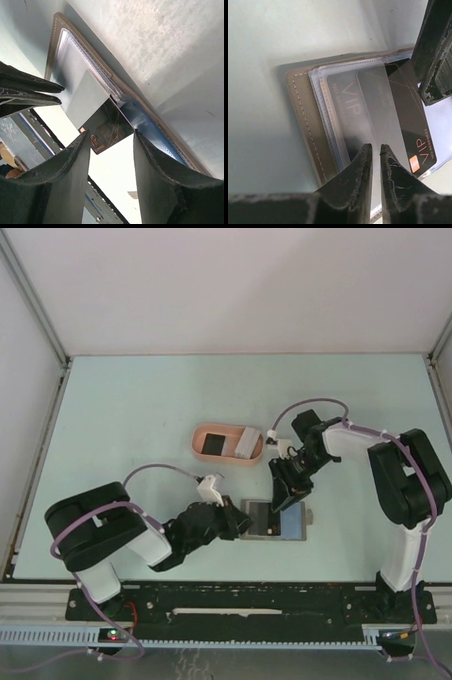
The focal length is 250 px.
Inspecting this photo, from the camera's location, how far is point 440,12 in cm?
16.0

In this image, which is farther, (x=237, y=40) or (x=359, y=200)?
(x=237, y=40)

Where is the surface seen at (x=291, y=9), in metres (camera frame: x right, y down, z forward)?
(-0.027, -0.058, 0.148)

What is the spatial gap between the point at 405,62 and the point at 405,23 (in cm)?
4.9

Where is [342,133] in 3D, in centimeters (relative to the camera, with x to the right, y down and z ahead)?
(0.2, 1.2, 14.4)

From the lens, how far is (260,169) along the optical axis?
12.6cm

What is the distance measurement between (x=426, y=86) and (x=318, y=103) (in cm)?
6.7

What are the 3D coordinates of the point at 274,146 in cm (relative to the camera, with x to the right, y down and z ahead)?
(-3.2, 1.7, 13.1)

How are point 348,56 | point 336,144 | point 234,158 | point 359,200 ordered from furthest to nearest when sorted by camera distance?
point 348,56 > point 336,144 > point 234,158 > point 359,200

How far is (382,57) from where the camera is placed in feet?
0.563

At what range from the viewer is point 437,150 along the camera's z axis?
0.631ft

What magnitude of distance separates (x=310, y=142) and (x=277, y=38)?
5.9 cm

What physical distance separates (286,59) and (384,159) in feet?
0.247

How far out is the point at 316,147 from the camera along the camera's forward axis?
13.9 centimetres

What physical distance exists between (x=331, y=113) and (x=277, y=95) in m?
0.030

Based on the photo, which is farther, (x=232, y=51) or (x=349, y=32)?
(x=349, y=32)

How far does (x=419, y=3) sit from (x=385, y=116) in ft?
0.429

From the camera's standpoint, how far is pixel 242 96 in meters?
0.126

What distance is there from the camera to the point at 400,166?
0.334 feet

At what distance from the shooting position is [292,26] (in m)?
0.148

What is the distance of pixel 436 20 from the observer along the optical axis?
163 millimetres

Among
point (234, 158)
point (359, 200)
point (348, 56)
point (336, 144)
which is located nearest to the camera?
point (359, 200)

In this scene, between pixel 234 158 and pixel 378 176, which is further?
pixel 378 176
